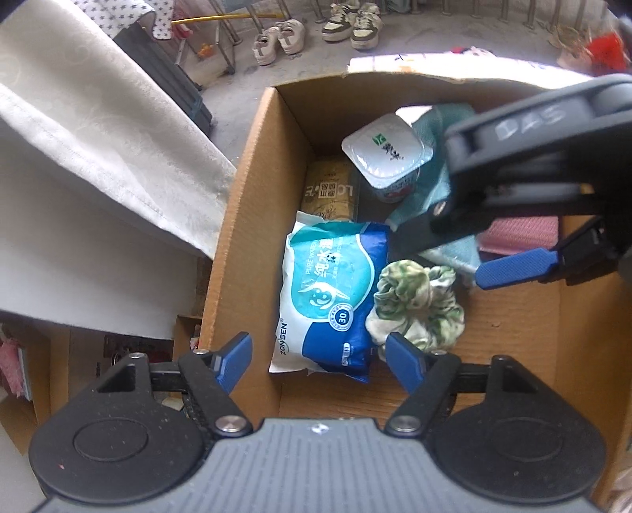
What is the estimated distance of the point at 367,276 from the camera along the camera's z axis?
0.728 ft

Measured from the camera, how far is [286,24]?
952 mm

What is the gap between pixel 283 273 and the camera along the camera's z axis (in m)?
0.238

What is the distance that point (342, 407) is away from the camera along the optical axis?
25.2 centimetres

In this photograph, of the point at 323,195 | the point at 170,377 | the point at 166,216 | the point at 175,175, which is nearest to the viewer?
the point at 170,377

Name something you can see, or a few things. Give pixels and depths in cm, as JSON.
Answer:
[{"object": "pale curtain", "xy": [98, 157], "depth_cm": 35.6}]

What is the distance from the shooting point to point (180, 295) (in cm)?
72.5

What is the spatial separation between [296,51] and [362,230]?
1161 millimetres

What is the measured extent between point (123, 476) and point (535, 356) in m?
0.296

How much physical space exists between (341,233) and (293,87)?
13.7cm

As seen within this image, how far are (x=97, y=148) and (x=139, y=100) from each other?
0.153 meters

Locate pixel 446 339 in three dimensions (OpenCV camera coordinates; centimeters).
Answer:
(9.2, 5.1, 19.6)

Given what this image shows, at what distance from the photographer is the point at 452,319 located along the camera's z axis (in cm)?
19.8

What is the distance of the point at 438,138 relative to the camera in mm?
214

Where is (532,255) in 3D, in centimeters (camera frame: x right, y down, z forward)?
(12.5, -0.8, 14.0)

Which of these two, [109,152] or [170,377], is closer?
[170,377]

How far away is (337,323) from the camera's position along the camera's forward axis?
0.707ft

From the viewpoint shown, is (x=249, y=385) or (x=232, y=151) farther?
(x=232, y=151)
